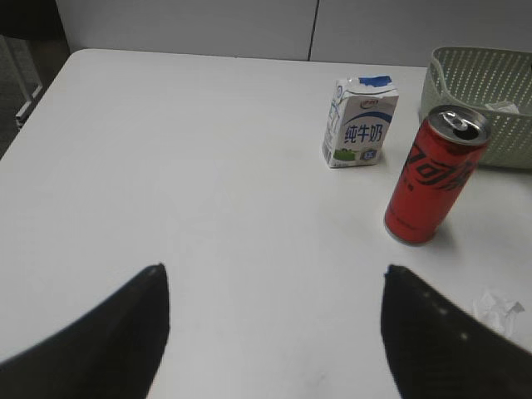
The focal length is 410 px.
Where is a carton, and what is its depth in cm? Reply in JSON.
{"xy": [359, 124], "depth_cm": 45.7}
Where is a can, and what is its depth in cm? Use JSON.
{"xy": [432, 187], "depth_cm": 36.7}
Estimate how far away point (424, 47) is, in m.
0.696
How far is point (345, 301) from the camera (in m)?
0.374
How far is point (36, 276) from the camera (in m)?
0.375
